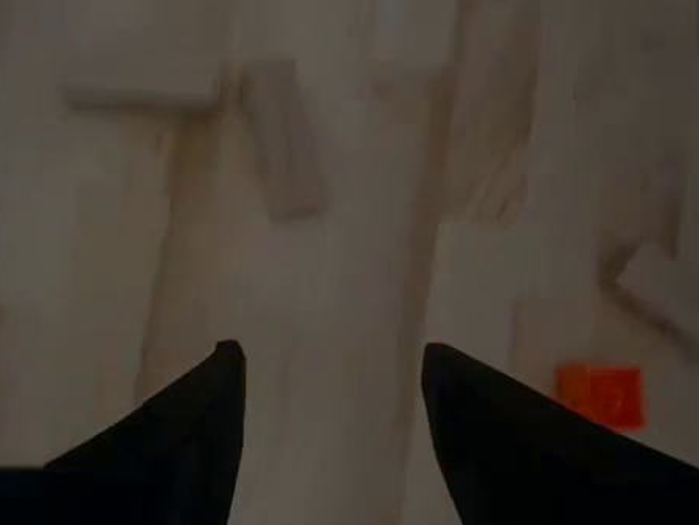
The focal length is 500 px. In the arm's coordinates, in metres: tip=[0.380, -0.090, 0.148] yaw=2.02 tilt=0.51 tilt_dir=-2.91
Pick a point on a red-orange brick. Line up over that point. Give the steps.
Red-orange brick: at (600, 395)
Spot straight below the gripper: (283, 365)
Gap right in the picture ≈ 0.155 m
Gap up in the picture ≈ -0.016 m
Picture right, in the arm's axes = (cos(yaw), sin(yaw)) = (cos(2.02), sin(2.02)) = (-0.434, 0.901)
Picture up, in the arm's axes = (-sin(yaw), cos(yaw)) = (-0.901, -0.434)
Move = gap right × picture right + gap up × picture up = 0.155 × (-0.434, 0.901) + (-0.016) × (-0.901, -0.434) = (-0.053, 0.147) m
Goal = tip + move = (0.380, -0.090) + (-0.053, 0.147) = (0.327, 0.057) m
Length of the move = √((-0.053)² + 0.147²) = 0.156 m
Lined up before moving (within 0.02 m)? 0.156 ≥ 0.02, so no
